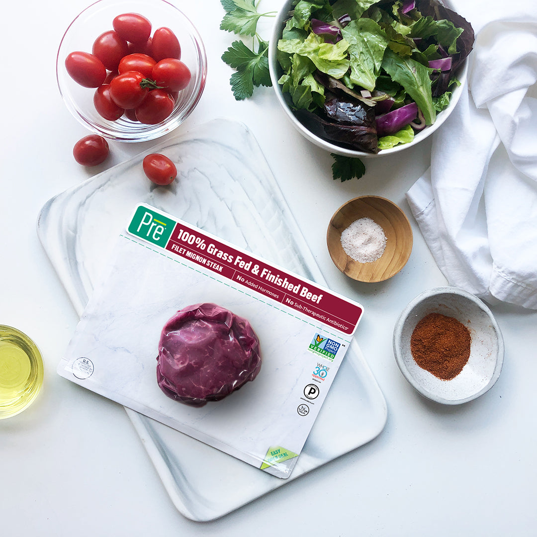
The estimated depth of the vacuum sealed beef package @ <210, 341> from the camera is 52.1 cm.
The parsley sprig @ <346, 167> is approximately 2.6 cm in width.
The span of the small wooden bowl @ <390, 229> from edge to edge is 6.6 cm.
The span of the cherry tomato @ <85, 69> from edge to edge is 2.2 cm.
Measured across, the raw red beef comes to 7.9 cm.
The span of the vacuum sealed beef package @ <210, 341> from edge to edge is 19.3 cm.
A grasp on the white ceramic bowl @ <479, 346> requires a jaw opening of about 8.9 cm.
